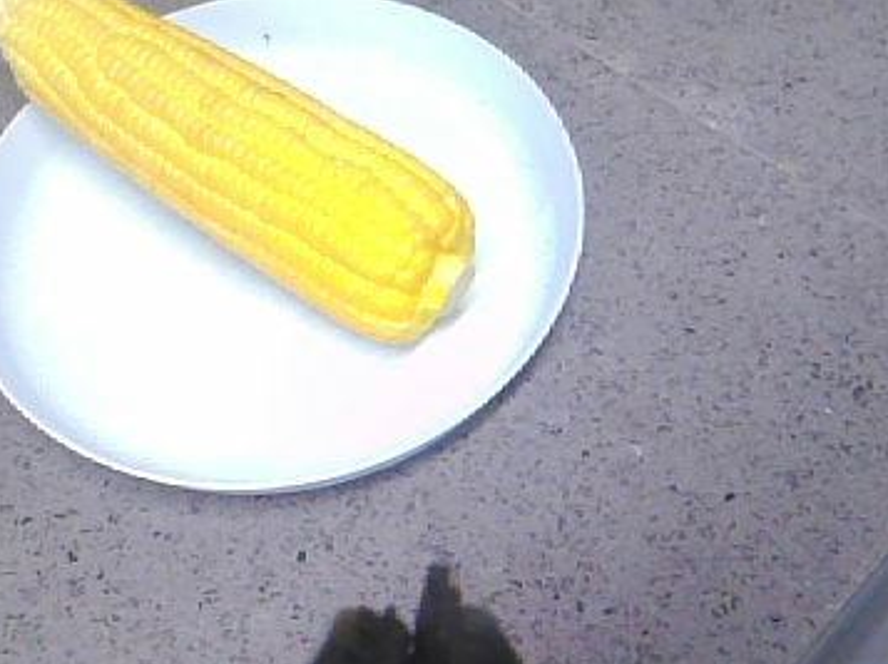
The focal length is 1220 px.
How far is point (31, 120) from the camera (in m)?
0.383
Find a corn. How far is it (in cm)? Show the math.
Pixel: (329, 207)
Opposite edges: (172, 204), (262, 70)
Span in pixels = √((262 − 172)² + (204 − 70)²) = 161 px
Physical span ≈ 4.5 cm
Depth = focal length × physical span / span in pixels = 1220 × 4.5 / 161 = 34.1 cm
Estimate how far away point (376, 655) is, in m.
0.109
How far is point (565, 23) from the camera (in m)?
0.417
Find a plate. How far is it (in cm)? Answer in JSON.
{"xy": [135, 339], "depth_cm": 35.8}
